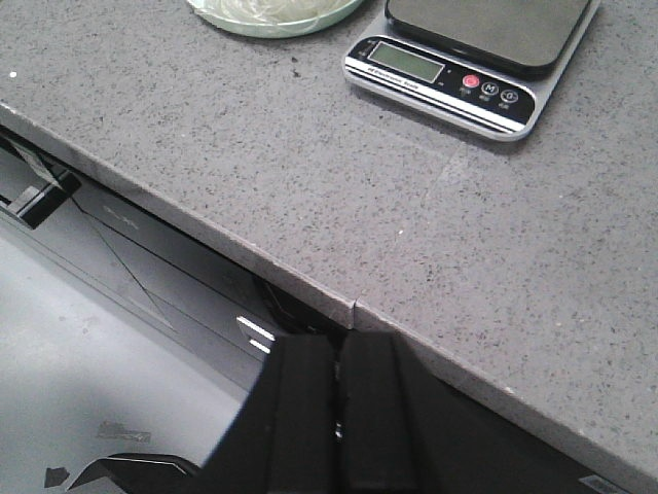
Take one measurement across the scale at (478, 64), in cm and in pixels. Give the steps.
Actual size ~ 15.9 cm
Opposite edges: (344, 70), (563, 70)
Apparent size = 563 - 344 = 219 px
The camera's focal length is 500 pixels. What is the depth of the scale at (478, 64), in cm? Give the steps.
Distance from the camera = focal length * actual size / apparent size = 500 * 15.9 / 219 = 36.3 cm
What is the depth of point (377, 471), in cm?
7.2
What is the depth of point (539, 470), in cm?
6.9
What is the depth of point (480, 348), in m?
0.288
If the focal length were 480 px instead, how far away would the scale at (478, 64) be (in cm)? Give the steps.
Distance from the camera = focal length * actual size / apparent size = 480 * 15.9 / 219 = 34.8 cm
